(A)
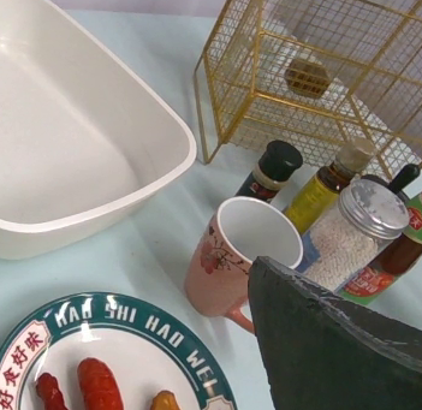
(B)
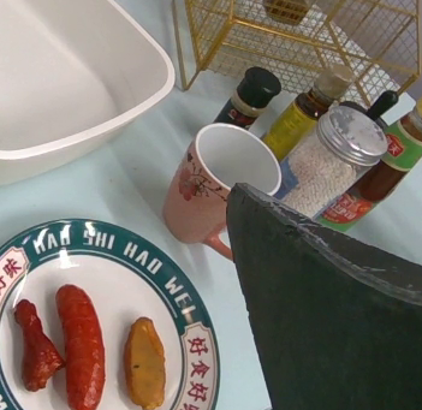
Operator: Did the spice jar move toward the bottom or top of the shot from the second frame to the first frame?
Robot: bottom
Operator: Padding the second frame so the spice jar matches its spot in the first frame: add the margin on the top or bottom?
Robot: top
